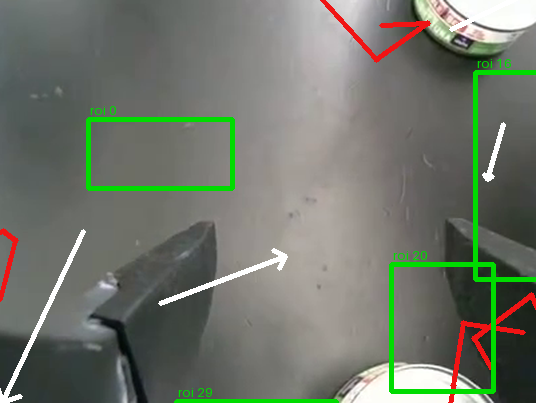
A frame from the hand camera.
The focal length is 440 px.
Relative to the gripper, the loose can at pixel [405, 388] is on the right.
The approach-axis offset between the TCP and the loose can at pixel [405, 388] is 0.05 m.
